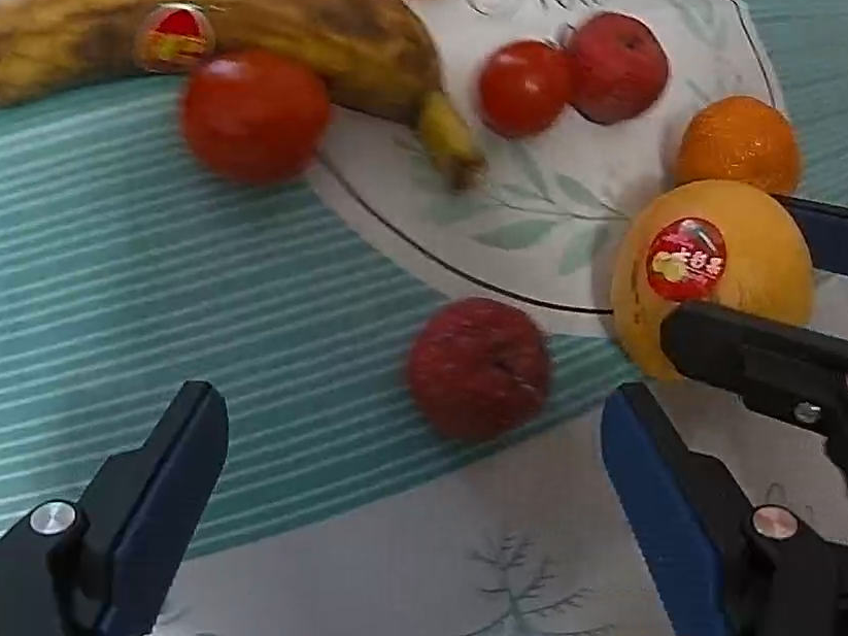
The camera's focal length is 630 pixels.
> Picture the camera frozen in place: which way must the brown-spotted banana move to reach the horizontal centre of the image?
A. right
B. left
A
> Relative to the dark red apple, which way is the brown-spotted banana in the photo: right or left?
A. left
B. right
A
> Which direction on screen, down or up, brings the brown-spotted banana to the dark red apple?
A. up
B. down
B
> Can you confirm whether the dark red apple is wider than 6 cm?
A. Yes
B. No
B
